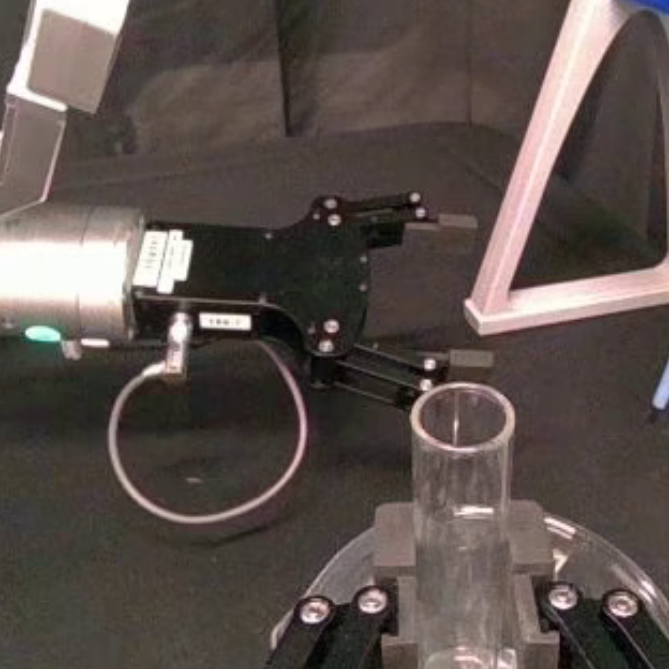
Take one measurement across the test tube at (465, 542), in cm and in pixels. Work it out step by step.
True size ~ 1.5 cm
Edge pixels: (417, 542), (507, 542)
Size in the image = 507 - 417 = 90 px
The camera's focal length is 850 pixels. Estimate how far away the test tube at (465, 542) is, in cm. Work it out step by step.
Distance = focal length * true size / size in the image = 850 * 1.5 / 90 = 14.2 cm
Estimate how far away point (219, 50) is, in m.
0.73
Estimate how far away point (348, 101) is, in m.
0.82
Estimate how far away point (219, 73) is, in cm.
74.6
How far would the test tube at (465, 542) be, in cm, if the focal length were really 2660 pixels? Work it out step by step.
Distance = focal length * true size / size in the image = 2660 * 1.5 / 90 = 44.3 cm
